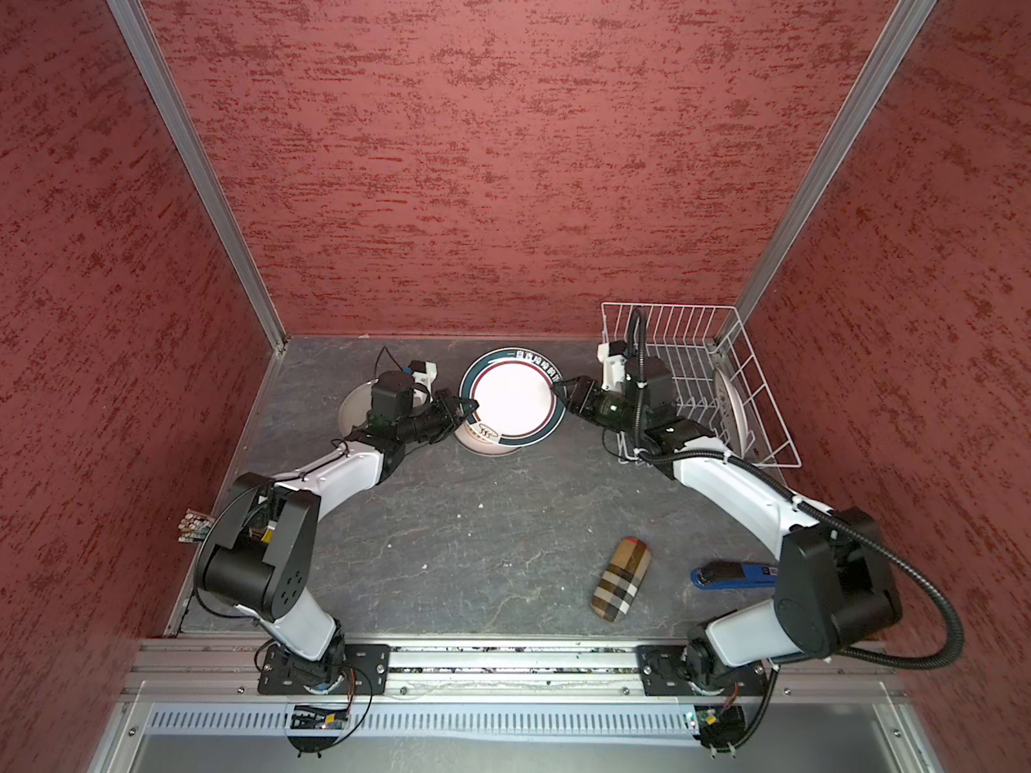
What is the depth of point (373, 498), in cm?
95.0
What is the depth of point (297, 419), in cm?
108.5
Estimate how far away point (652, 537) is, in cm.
90.7
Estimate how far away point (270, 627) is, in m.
0.540
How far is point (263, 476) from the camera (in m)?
0.506
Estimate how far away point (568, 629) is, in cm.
79.8
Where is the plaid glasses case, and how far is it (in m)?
(620, 579), 0.818 m
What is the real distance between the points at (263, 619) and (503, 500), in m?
0.539
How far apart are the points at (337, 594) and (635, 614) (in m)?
0.526
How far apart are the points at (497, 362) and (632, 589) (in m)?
0.473
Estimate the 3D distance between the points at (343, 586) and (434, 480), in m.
0.262
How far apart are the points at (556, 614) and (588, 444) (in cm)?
37.1
